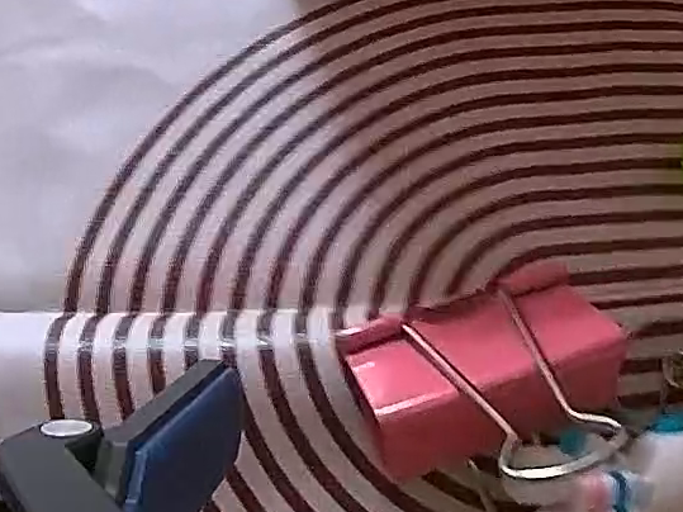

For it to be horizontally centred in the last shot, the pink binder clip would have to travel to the left.
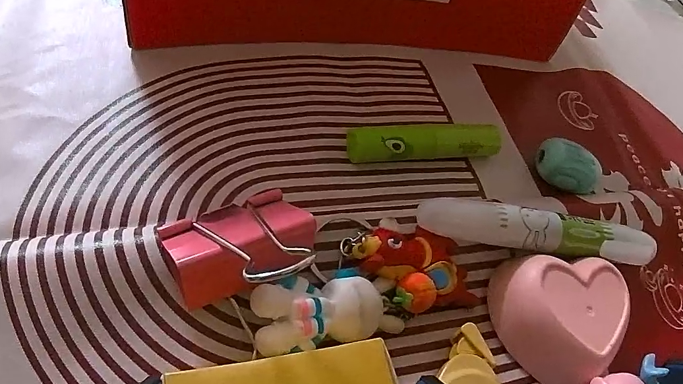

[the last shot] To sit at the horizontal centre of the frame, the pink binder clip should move right.
